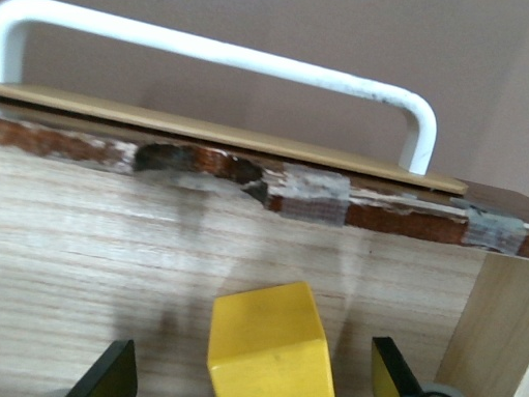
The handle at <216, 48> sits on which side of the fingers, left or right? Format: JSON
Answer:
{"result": "left"}
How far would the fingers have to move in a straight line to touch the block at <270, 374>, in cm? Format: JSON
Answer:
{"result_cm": 1.3}
